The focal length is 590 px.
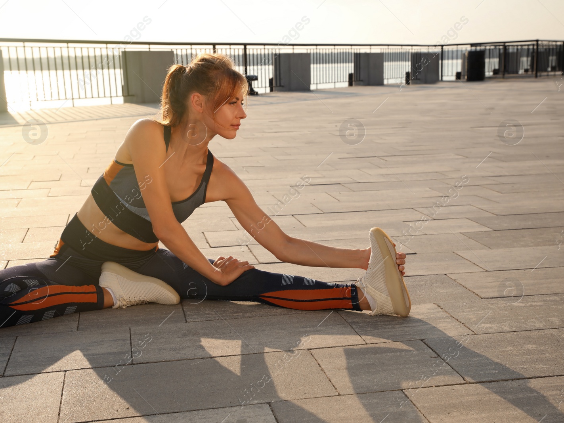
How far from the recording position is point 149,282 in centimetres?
291

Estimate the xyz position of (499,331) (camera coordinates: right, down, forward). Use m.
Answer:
(0.97, 0.53, 2.63)

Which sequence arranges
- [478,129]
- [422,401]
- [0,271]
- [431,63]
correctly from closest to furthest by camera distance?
[422,401]
[0,271]
[478,129]
[431,63]

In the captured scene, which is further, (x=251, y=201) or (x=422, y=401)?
(x=251, y=201)

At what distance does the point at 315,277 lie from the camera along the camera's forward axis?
3341 mm

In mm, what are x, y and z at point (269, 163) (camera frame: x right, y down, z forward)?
(-146, -573, 6971)

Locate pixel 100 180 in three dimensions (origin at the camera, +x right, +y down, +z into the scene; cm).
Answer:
(-90, -15, 289)

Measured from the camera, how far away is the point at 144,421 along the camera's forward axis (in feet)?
6.27

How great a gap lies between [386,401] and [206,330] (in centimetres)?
94

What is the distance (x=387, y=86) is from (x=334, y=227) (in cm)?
1911

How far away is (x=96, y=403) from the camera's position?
2.02m

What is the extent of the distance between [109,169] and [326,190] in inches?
118

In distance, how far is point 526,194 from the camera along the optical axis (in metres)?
5.30

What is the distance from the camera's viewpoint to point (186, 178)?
283 centimetres

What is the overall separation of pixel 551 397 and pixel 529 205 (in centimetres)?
315

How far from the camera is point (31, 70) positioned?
49.7 ft

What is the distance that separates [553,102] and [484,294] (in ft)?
43.4

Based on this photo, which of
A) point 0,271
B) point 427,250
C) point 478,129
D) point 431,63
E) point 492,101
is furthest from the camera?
point 431,63

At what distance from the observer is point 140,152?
2.65 m

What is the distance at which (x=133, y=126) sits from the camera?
2.68 meters

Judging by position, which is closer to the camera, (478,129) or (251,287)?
(251,287)

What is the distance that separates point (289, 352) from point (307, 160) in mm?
4855
